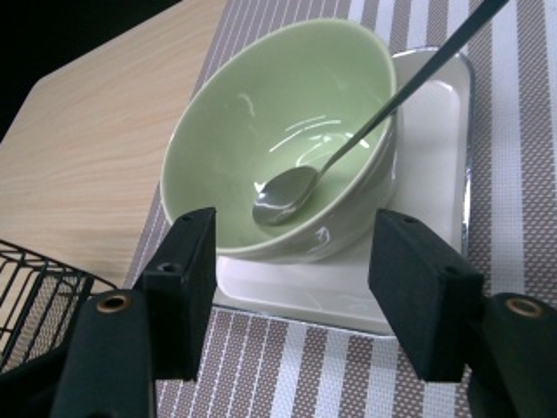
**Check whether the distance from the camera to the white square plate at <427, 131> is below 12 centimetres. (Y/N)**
N.

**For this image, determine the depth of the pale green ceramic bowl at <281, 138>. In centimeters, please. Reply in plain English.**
The camera is separated from the pale green ceramic bowl at <281, 138> by 22.5 centimetres.

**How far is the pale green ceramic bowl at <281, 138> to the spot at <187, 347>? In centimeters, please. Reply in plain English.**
distance from the pale green ceramic bowl at <281, 138> to the spot at <187, 347> is roughly 16.6 centimetres

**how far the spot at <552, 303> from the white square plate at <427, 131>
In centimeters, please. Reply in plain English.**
The estimated distance from the white square plate at <427, 131> to the spot at <552, 303> is 9.7 centimetres.

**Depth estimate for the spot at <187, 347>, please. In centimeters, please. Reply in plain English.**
In camera coordinates, the spot at <187, 347> has a depth of 7.5 centimetres.

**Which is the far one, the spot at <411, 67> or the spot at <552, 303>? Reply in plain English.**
Ranking the spot at <411, 67> and the spot at <552, 303> by depth, the farther comes out as the spot at <411, 67>.

